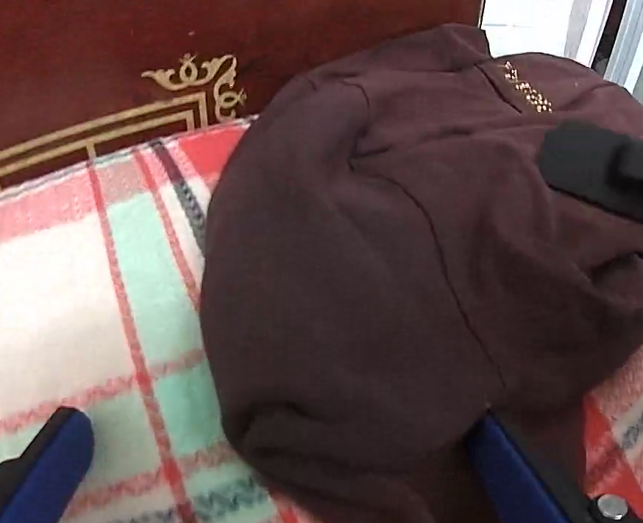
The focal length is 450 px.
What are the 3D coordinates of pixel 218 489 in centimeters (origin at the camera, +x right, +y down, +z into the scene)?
(-2.4, 5.5, 9.8)

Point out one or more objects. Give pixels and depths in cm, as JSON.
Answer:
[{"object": "glossy brown headboard", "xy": [40, 6], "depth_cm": 13.9}, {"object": "plaid blanket", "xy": [2, 337], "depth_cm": 11.9}, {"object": "dark maroon garment", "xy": [371, 263], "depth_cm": 11.7}]

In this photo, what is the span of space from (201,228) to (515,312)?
10.8cm

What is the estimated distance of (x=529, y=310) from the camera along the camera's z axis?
0.12 metres

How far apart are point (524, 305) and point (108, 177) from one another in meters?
0.17

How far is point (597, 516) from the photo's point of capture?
6.2 centimetres

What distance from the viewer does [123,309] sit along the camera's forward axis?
132mm

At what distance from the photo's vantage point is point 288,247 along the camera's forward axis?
0.407 feet

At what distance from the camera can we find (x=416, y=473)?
0.327 feet

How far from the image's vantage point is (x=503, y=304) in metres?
0.12

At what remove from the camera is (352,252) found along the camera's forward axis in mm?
119

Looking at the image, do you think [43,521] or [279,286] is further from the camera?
[279,286]

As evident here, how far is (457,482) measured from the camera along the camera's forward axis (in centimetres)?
10.0

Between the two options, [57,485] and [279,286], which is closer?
[57,485]

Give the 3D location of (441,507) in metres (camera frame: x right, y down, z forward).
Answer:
(0.030, 0.059, 0.096)

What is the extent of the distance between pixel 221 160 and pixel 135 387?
0.11 meters

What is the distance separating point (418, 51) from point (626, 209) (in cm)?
17.4

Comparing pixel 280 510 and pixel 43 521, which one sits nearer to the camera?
pixel 43 521
